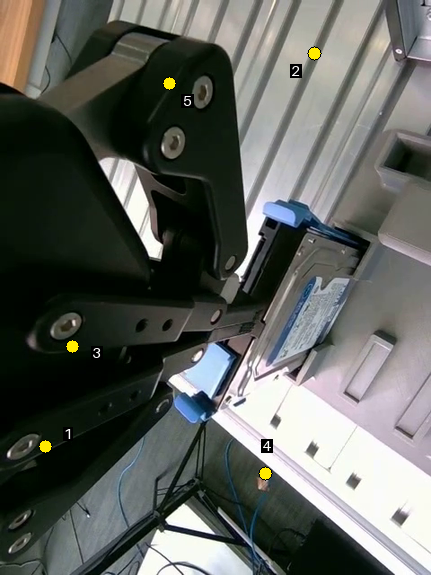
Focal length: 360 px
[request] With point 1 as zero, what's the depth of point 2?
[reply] It's 0.239 m deeper.
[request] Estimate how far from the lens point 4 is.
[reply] The camera is 1.252 m from point 4.
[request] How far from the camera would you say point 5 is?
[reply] Maybe 0.066 m.
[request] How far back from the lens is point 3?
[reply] 0.066 m or so.
